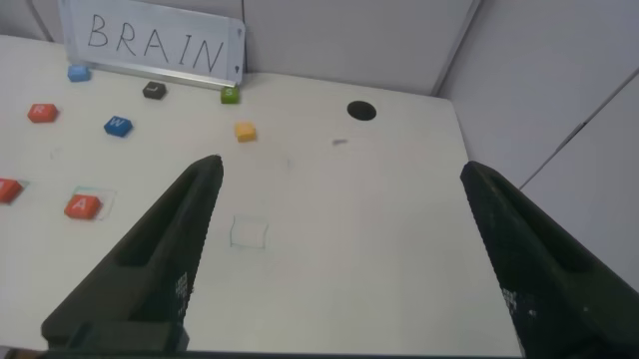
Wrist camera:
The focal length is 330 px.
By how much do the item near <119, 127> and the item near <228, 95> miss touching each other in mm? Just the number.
156
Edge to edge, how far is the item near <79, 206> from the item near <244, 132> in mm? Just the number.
219
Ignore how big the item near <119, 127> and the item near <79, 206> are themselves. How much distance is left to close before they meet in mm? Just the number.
127
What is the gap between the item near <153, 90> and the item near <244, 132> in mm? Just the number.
162
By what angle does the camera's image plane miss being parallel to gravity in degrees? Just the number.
52
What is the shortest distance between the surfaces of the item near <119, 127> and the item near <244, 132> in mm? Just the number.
168
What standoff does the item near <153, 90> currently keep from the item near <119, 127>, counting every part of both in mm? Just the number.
74
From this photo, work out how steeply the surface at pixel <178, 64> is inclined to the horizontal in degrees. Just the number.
60
